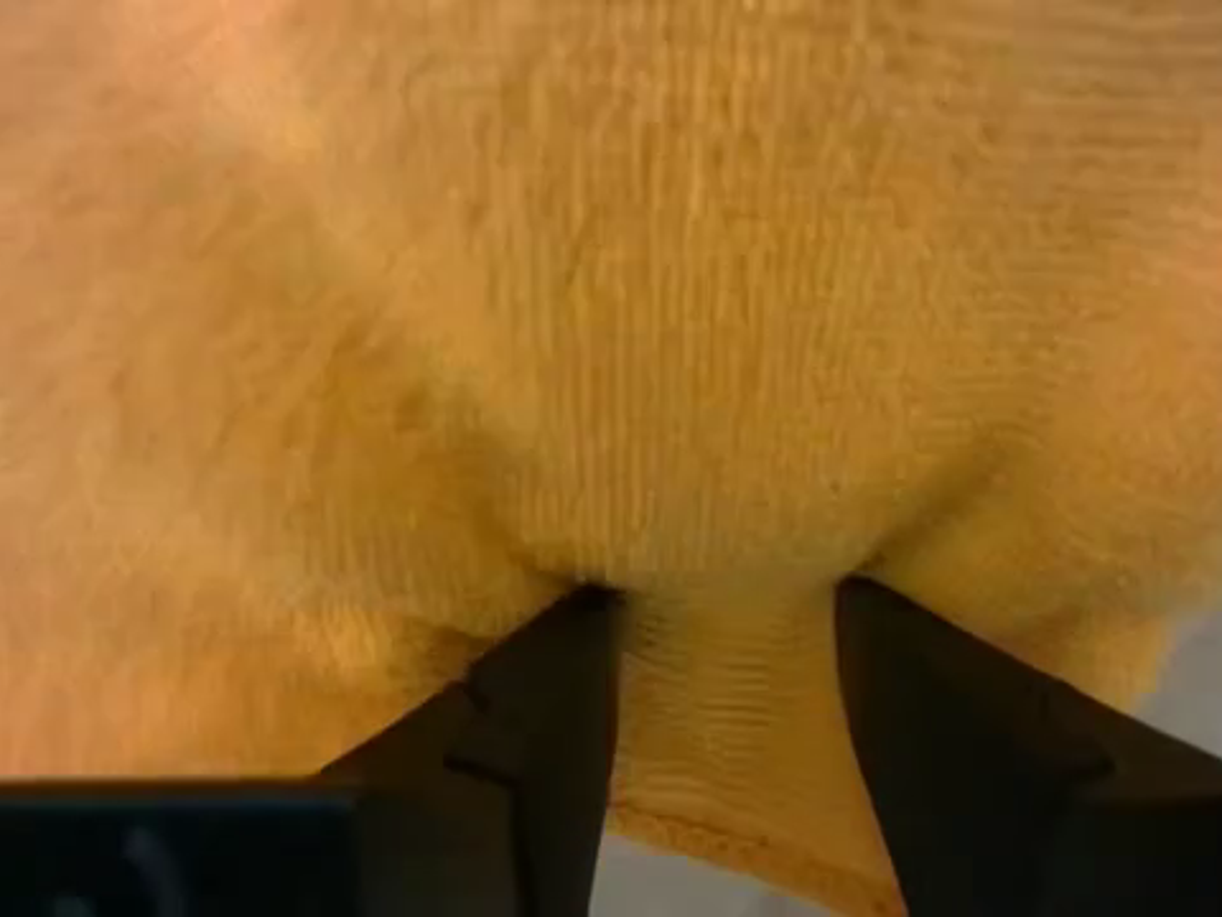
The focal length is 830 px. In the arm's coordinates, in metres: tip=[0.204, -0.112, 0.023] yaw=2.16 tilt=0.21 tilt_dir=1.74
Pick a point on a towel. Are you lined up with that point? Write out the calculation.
Towel: pixel (388, 314)
Going straight down, the gripper lands at: (725, 601)
Gap right in the image ≈ -0.040 m
Gap up in the image ≈ 0.040 m
Image right, in the arm's axes = (cos(yaw), sin(yaw)) = (cos(2.16), sin(2.16)) = (-0.556, 0.831)
Image up, in the arm's axes = (-sin(yaw), cos(yaw)) = (-0.831, -0.556)
Move = gap right × image right + gap up × image up = -0.040 × (-0.556, 0.831) + 0.040 × (-0.831, -0.556) = (-0.011, -0.055) m
New position = tip + move = (0.204, -0.112) + (-0.011, -0.055) = (0.193, -0.167) m
Distance to move = √((-0.011)² + (-0.055)²) = 0.056 m
Lined up (within 0.02 m)? 0.056 ≥ 0.02, so no
